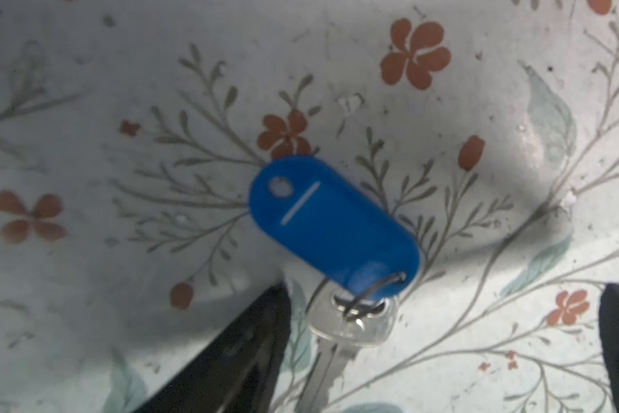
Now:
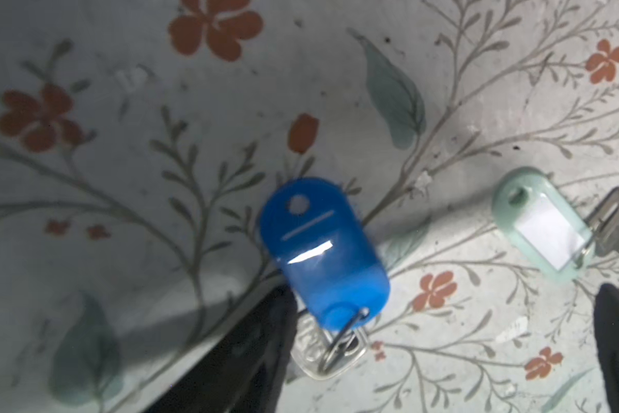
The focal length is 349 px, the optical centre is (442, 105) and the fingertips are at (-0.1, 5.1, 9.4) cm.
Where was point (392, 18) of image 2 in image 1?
[556, 49]
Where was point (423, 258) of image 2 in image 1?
[561, 275]
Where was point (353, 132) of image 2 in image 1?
[512, 153]
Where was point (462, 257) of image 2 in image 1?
[597, 278]
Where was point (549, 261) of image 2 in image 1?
out of view
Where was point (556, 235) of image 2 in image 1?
out of view
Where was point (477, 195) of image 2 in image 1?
[618, 217]
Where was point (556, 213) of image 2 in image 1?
out of view
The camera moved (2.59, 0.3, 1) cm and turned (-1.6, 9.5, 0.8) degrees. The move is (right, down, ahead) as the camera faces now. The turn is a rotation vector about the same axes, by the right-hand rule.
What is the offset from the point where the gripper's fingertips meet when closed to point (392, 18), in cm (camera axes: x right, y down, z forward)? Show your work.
Same point in image 1: (556, 49)
Lens distortion: small
With the camera's turn undone = (556, 49) rotated by (1.6, -9.5, -0.8) degrees = (494, 40)
Shift in x = 494 − 392 = 102 px
Pixels from centre = 494 − 442 = 52 px
Depth = (focal length × move right − pixels from centre × move ahead) / shift = (349 × 2.59 − 52 × 1) / 102 = (903.91 − 52) / 102 = 851.91 / 102 = 8.4 cm
Right of the camera ≈ -1.2 cm
Down from the camera ≈ -1.9 cm
Offset = (right, down, depth) − fingertips = (-1.2, -1.9, 8.4) − (-0.1, 5.1, 9.4) = (-1.1, -7.0, -1.0) cm
Would the fingertips close on that exact spot? no
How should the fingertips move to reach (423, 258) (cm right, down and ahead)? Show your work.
Same point in image 1: (561, 275)
Lens distortion: small
With the camera's turn undone = (561, 275) rotated by (1.6, -9.5, -0.8) degrees = (500, 255)
Shift in x = 500 − 423 = 77 px
Pixels from centre = 500 − 442 = 58 px
Depth = (focal length × move right − pixels from centre × move ahead) / shift = (349 × 2.59 − 58 × 1) / 77 = (903.91 − 58) / 77 = 845.91 / 77 = 11.0 cm
Right of the camera ≈ -0.6 cm
Down from the camera ≈ 4.5 cm
Offset = (right, down, depth) − fingertips = (-0.6, 4.5, 11.0) − (-0.1, 5.1, 9.4) = (-0.5, -0.6, 1.6) cm
Would the fingertips close on that exact spot? no
